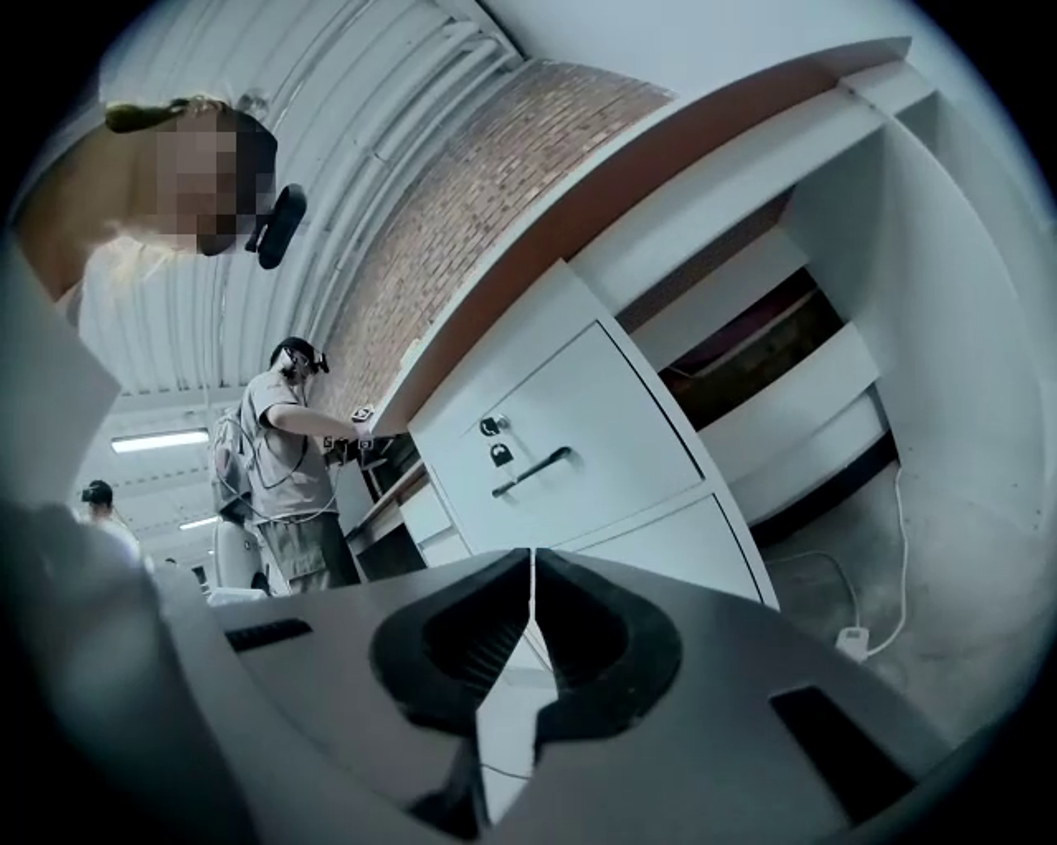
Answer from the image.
Does a 0.09 m opening suffice to grasp the drawer seen at 585,400 across its width? True or false?
false

Give the depth of the drawer seen at 585,400 relative to the camera. Measure in meters.
0.234 m

Where along the depth axis is the thin dark handle seen at 555,456, counting from the camera? Measure in meters.
0.241 m

